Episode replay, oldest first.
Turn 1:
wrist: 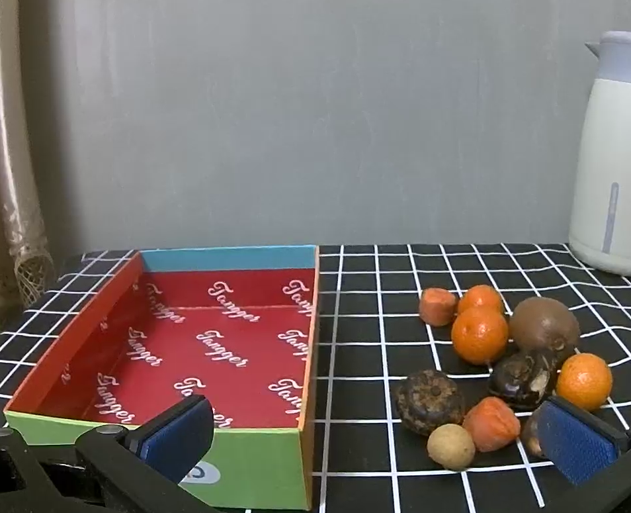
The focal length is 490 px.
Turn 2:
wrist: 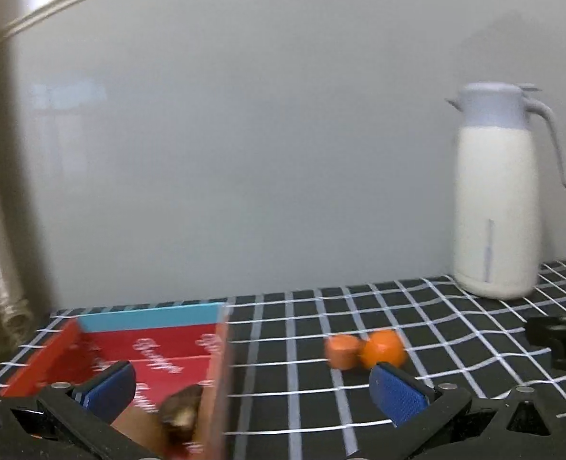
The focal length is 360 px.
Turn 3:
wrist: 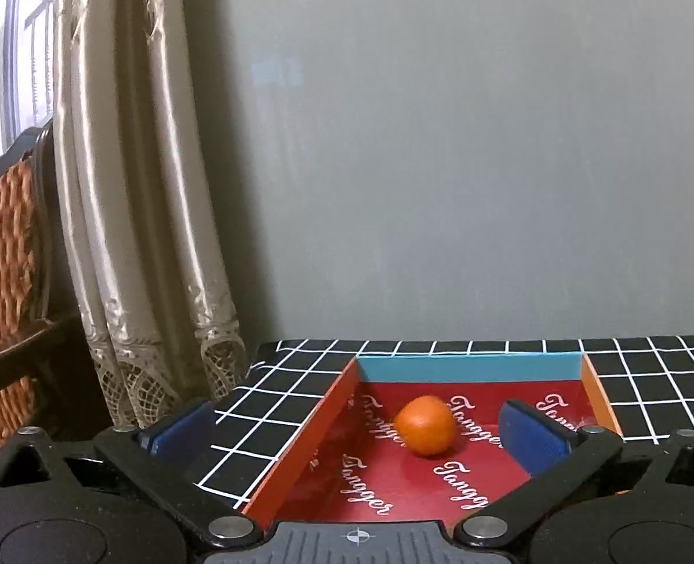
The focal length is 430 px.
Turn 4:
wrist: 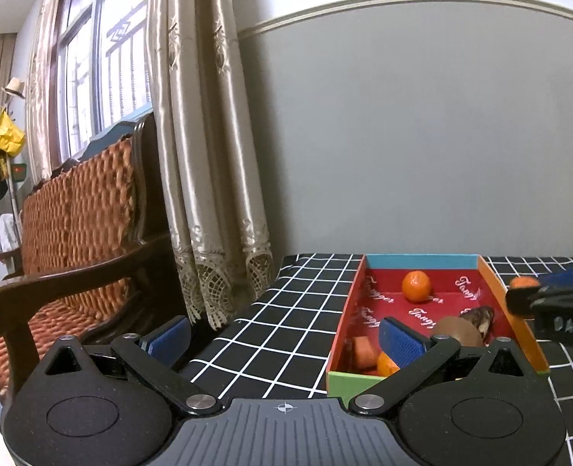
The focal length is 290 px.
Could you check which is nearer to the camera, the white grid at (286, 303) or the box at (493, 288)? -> the box
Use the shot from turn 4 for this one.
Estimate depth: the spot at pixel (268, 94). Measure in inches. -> 23.6 inches
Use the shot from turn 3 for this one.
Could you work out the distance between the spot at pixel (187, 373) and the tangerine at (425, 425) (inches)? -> 15.8 inches
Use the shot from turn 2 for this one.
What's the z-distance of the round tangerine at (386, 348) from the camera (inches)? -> 11.0 inches
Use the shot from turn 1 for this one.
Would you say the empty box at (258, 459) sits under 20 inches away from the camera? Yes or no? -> yes
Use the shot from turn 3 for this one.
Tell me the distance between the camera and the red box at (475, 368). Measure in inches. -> 11.3 inches
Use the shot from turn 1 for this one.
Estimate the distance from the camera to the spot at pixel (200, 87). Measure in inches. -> 23.4 inches
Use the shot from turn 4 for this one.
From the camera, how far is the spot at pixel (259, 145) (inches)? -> 25.3 inches
